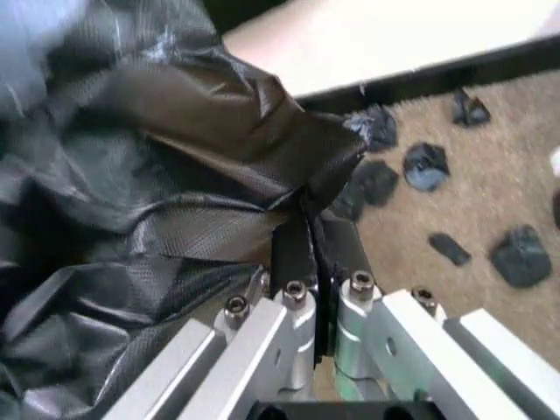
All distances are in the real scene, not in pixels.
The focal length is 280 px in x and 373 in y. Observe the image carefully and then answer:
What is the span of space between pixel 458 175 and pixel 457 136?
0.172ft

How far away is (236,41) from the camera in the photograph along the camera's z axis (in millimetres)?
442

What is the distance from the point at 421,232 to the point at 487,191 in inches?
3.94

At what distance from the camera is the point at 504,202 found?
0.39m

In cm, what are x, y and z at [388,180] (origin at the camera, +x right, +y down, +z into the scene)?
(18.5, -3.9, 46.7)

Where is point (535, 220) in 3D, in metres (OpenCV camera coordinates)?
(0.344, 0.008, 0.369)

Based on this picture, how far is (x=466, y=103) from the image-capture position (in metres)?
0.45

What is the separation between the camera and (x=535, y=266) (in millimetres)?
354

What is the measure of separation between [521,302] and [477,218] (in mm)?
93

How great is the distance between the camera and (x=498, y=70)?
432 millimetres

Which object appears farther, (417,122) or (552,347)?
(417,122)

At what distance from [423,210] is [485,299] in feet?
0.39

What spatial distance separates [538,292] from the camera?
0.34 meters

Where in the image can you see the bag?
(175, 174)

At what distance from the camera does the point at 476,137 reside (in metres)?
0.43

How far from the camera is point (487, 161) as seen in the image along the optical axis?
1.354ft

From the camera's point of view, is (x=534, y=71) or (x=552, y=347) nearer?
(x=552, y=347)
